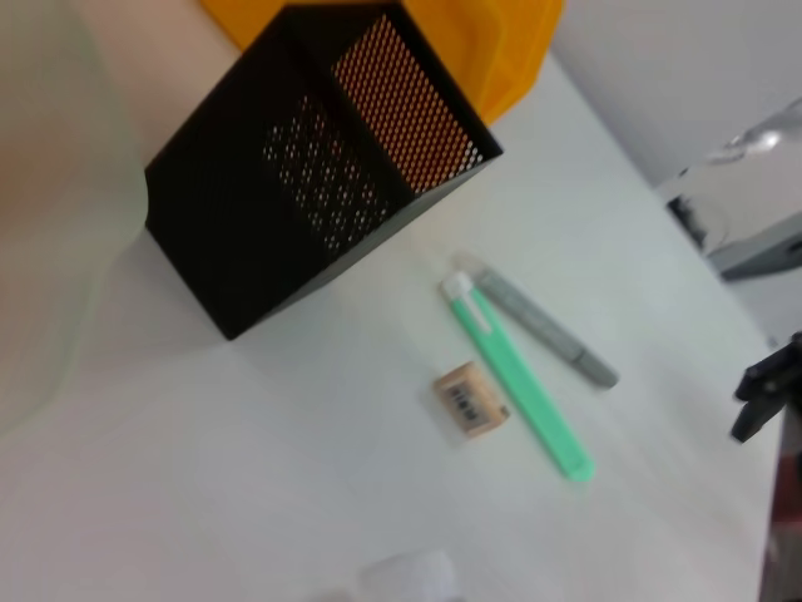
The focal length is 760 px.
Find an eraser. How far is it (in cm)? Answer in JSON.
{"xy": [471, 399], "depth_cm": 35.7}
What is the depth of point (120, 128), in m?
0.246
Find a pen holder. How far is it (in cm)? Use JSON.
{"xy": [312, 162], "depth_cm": 24.7}
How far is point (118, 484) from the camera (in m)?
0.244
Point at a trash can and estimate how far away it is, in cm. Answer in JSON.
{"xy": [489, 39], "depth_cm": 32.3}
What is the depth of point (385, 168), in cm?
23.4
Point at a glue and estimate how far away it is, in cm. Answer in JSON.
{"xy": [546, 329], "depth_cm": 44.5}
